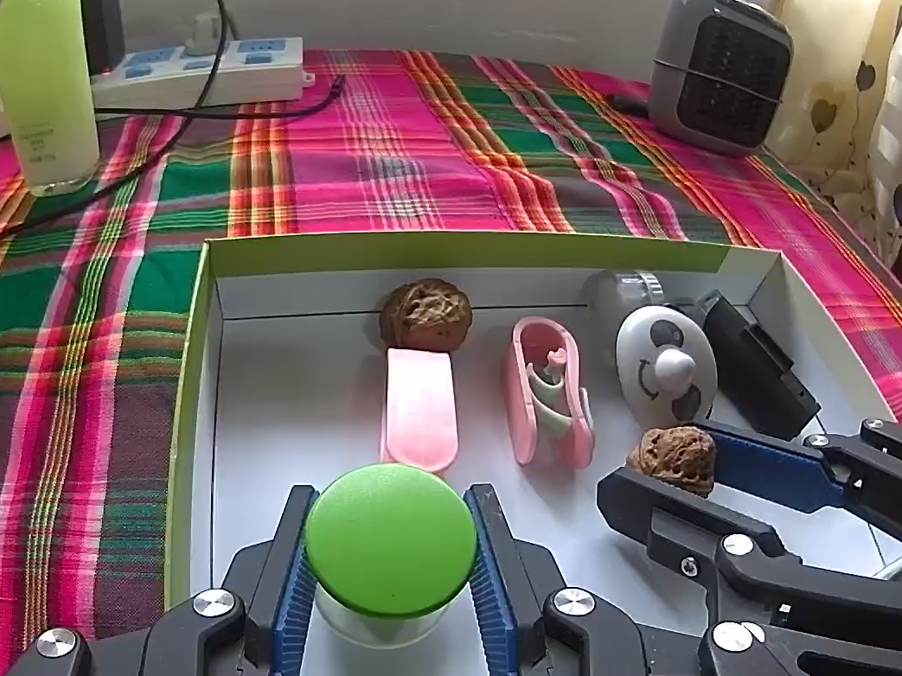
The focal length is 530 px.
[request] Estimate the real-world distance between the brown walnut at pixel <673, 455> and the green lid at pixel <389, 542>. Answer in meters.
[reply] Somewhere around 0.083 meters.
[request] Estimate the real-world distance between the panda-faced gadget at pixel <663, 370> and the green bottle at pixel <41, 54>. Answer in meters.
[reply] Somewhere around 0.289 meters.
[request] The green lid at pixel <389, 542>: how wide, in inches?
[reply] Close to 1.3 inches.
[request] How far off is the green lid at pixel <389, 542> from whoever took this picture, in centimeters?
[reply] The camera is 9.6 centimeters from the green lid at pixel <389, 542>.
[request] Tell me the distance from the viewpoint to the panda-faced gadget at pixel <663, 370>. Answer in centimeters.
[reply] Roughly 15.2 centimeters from the viewpoint.
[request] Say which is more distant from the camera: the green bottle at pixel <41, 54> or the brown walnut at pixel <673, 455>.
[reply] The more distant is the green bottle.
